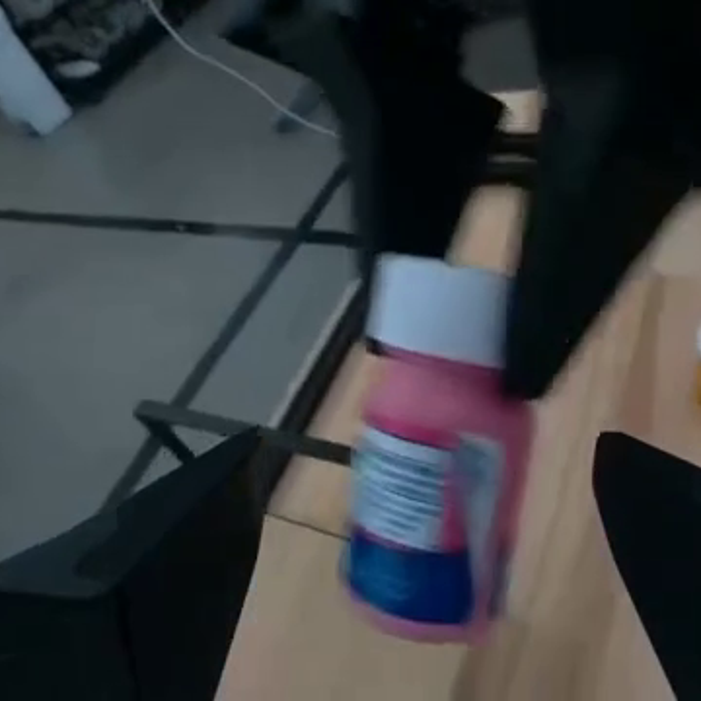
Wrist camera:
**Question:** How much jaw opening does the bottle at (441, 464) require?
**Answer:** 3.4 centimeters

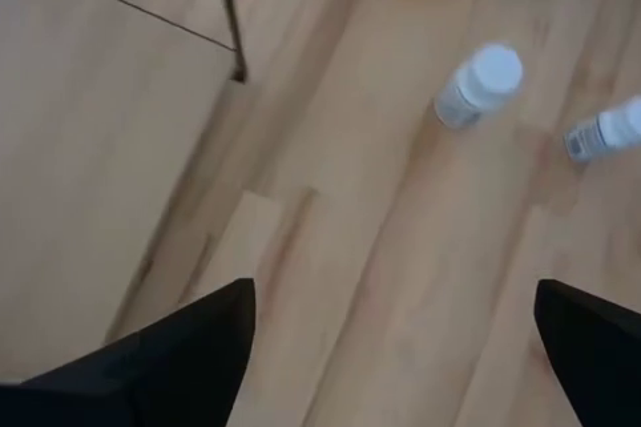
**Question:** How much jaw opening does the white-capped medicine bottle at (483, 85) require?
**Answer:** 5.0 centimeters

